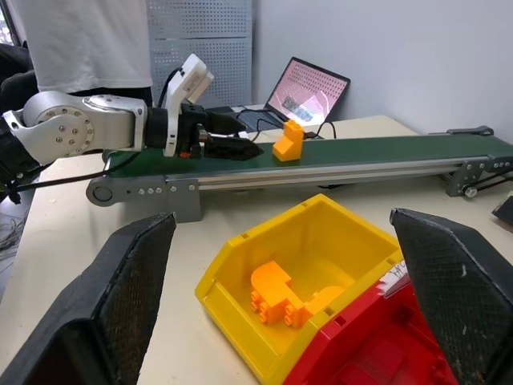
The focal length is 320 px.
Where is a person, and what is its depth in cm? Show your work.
Pixel: (81, 40)
Opposite edges: (29, 46), (149, 46)
Size in the image = 149 − 29 = 120 px
Actual size ≈ 30.6 cm
Distance from the camera = focal length × actual size / size in the image = 320 × 30.6 / 120 = 81.6 cm
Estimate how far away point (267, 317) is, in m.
0.299
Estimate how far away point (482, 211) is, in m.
0.498
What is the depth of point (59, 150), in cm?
31.9
